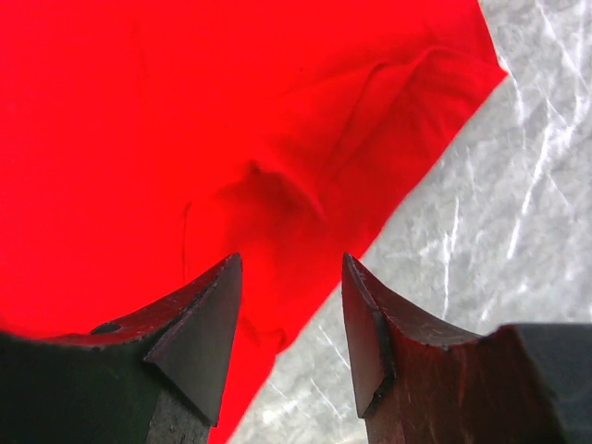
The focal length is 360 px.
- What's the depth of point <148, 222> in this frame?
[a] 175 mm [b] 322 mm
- a
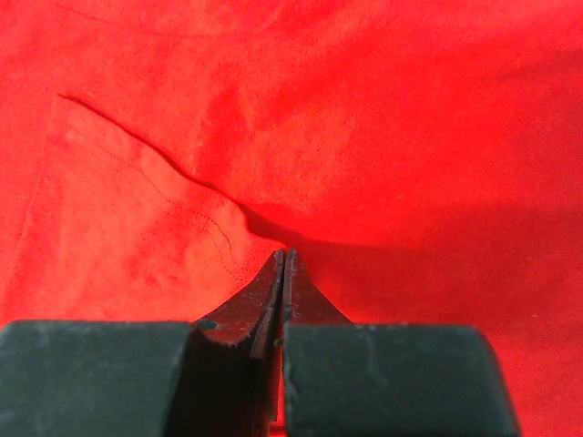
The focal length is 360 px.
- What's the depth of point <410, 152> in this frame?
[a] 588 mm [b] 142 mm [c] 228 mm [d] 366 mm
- b
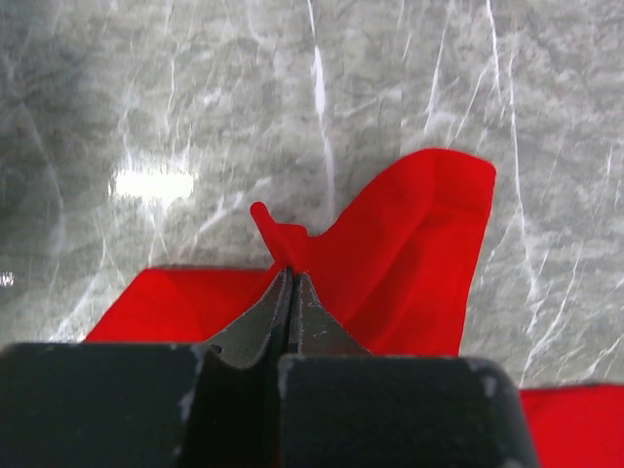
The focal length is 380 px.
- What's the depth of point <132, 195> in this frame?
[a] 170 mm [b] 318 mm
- a
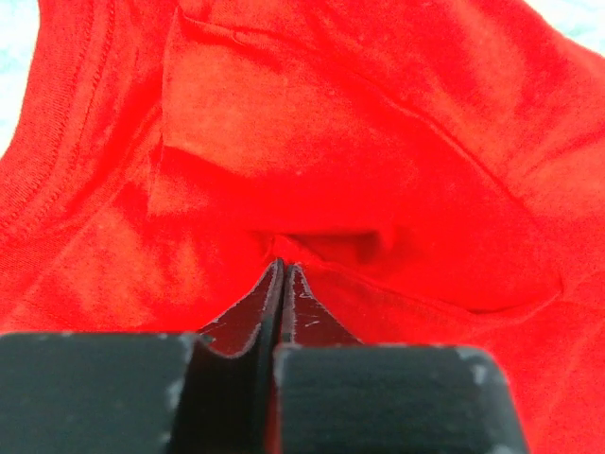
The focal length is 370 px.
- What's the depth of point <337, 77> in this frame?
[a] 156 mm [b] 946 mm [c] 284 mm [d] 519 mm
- a
